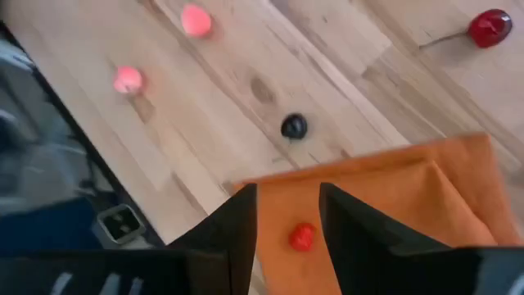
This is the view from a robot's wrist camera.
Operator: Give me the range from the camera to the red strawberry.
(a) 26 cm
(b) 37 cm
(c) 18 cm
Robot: a
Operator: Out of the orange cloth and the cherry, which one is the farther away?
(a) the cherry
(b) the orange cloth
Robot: b
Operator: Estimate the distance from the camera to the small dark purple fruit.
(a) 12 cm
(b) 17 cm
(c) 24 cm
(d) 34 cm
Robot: c
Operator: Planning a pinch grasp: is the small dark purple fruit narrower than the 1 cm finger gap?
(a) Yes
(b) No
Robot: b
